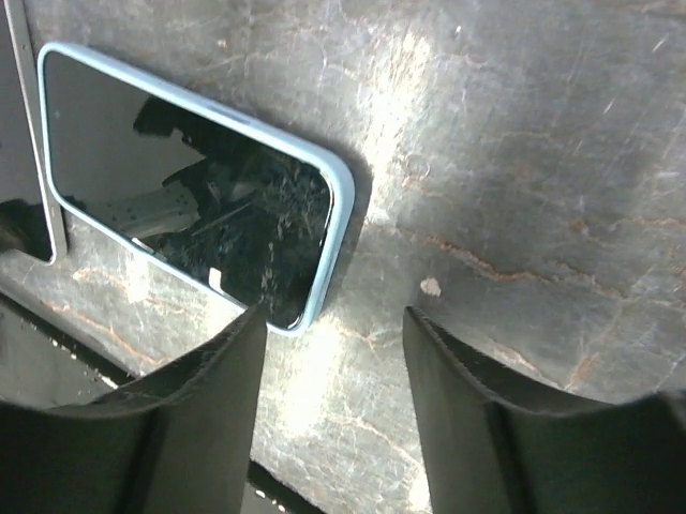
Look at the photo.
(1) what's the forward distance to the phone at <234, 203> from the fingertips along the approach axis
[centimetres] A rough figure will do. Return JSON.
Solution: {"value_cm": 4}
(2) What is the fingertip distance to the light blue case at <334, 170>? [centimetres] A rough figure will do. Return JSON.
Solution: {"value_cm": 5}
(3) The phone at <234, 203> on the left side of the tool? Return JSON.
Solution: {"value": true}
